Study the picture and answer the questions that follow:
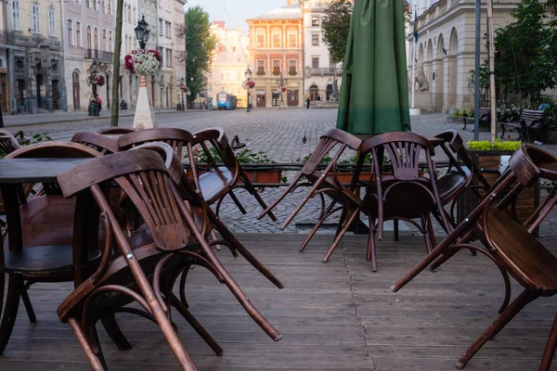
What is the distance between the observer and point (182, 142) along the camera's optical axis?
4.61 m

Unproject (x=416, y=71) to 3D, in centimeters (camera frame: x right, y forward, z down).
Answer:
(780, 4128, -643)

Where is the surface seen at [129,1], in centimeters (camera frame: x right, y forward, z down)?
(-1167, 5712, -1443)

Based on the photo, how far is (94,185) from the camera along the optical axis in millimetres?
2299

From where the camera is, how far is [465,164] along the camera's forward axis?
205 inches

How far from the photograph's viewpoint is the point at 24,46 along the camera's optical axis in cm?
3919

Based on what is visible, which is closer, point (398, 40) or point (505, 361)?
point (505, 361)

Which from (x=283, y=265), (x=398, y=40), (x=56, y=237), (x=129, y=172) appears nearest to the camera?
(x=129, y=172)

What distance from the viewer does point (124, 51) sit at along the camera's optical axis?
5631 cm

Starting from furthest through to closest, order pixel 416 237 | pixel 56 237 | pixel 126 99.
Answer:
pixel 126 99, pixel 416 237, pixel 56 237

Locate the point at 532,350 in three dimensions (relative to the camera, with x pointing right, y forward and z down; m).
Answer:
(1.04, 2.99, 0.68)

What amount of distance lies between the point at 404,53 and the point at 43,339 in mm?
4195

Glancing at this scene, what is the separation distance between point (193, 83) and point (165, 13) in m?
8.12

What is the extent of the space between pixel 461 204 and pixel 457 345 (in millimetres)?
2826

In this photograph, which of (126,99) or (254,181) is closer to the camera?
(254,181)

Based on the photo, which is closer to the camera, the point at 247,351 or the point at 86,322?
the point at 86,322

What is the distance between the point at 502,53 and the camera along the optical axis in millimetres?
24938

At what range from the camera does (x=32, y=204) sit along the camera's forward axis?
368 cm

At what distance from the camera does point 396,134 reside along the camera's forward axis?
4.50 m

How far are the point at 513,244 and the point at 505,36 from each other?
67.3 ft

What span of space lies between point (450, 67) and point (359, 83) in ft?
95.5

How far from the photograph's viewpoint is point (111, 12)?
55.2m

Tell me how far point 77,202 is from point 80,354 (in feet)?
2.34
